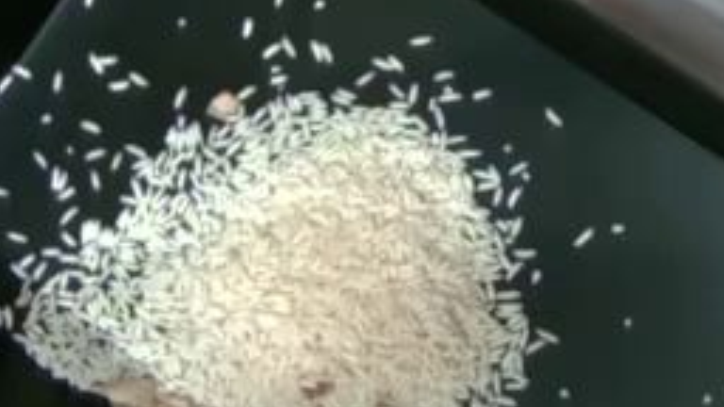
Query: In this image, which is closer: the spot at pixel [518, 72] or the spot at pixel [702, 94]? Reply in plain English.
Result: Comparing the spot at pixel [518, 72] and the spot at pixel [702, 94], the smaller distance from the camera belongs to the spot at pixel [702, 94].
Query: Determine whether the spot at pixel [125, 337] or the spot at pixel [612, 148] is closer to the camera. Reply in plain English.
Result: Of the spot at pixel [125, 337] and the spot at pixel [612, 148], the one in front from the camera's view is the spot at pixel [612, 148].
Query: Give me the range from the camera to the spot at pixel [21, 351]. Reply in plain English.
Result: The distance from the camera to the spot at pixel [21, 351] is 0.316 m.
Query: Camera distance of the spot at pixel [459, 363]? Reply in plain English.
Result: The camera is separated from the spot at pixel [459, 363] by 0.273 m.
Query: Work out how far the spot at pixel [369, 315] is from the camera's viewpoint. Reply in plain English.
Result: Seen from the camera, the spot at pixel [369, 315] lies at a depth of 0.281 m.
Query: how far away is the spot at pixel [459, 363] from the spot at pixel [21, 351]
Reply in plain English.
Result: A straight line from the spot at pixel [21, 351] to the spot at pixel [459, 363] would be 0.137 m long.
